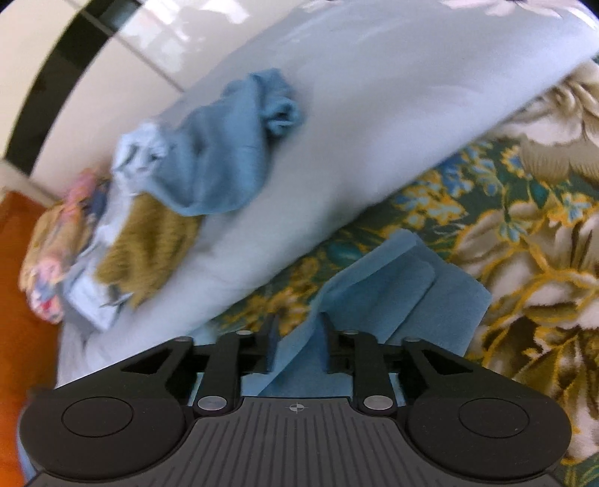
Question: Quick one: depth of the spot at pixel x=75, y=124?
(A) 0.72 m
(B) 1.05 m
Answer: B

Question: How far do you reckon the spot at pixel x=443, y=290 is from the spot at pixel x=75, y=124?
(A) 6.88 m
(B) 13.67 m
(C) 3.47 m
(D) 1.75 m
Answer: D

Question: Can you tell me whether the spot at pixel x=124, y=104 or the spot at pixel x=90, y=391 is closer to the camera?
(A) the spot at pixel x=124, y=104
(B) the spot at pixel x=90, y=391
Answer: B

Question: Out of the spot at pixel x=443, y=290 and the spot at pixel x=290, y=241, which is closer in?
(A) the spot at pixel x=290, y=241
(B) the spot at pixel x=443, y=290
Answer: B

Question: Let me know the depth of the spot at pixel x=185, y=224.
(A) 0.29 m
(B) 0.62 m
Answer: A

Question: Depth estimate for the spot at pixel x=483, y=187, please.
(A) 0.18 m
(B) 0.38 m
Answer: A

